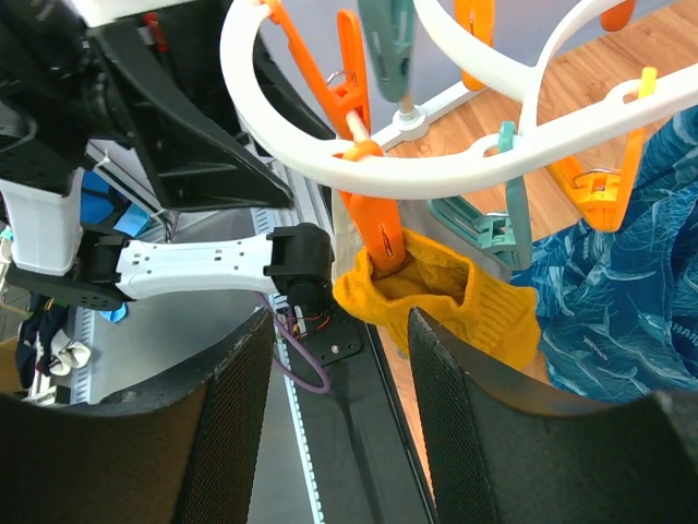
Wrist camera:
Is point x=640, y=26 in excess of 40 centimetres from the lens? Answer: yep
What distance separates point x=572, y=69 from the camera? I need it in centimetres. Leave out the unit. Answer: 67.1
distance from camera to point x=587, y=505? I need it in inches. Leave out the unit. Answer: 1.9
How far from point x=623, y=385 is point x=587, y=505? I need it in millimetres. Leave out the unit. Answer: 388
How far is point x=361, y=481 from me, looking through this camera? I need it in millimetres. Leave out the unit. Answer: 495
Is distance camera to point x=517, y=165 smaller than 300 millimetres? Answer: yep
